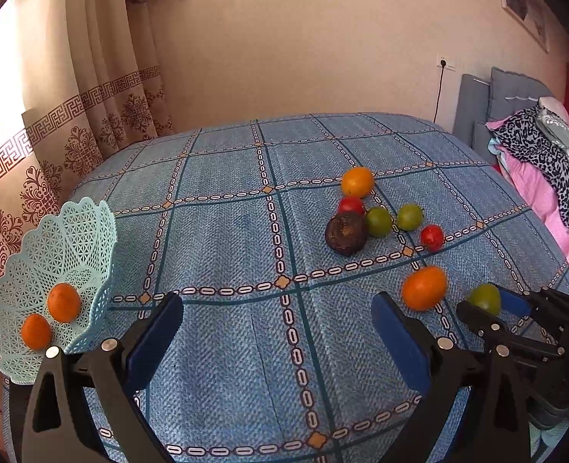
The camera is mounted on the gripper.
Q1. Which has the larger distance to the camera, pixel (315, 414) or pixel (354, 329)? Format: JSON
A1. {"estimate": "pixel (354, 329)"}

Q2. what depth is pixel (285, 238) at
Use inches. Format: JSON
A2. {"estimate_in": 9.0}

Q3. Check: pixel (159, 191) nearer than 7 inches to camera? Format: JSON
A3. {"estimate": false}

